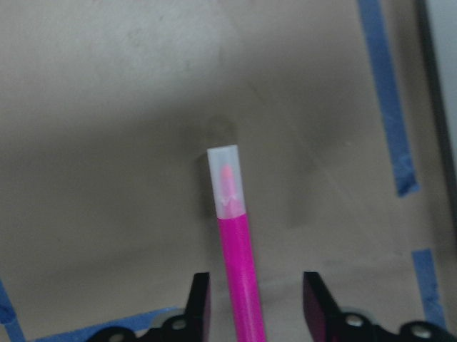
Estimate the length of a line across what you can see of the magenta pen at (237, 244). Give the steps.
True size ≈ 1.5 cm
Opposite edges: (222, 247), (251, 243)
Apparent size = √((251 - 222)² + (247 - 243)²) = 29 px
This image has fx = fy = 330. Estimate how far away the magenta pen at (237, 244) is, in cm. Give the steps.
Distance from the camera = focal length × true size / apparent size = 330 × 1.5 / 29 = 17.1 cm
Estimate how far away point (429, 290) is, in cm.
17.8
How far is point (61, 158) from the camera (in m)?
0.182
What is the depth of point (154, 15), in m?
0.165
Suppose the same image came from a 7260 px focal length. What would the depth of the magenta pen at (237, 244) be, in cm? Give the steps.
Distance from the camera = focal length × true size / apparent size = 7260 × 1.5 / 29 = 375.5 cm
